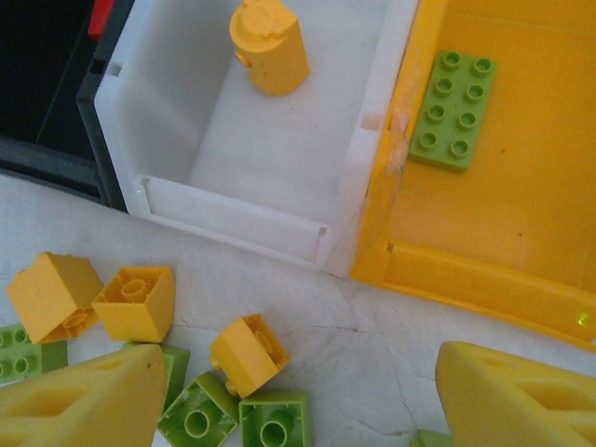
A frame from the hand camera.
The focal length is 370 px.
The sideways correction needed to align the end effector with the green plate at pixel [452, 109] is eight centimetres right.
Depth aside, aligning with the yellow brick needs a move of one centimetre left and seven centimetres up.
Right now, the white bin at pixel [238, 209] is nine centimetres from the gripper tips.
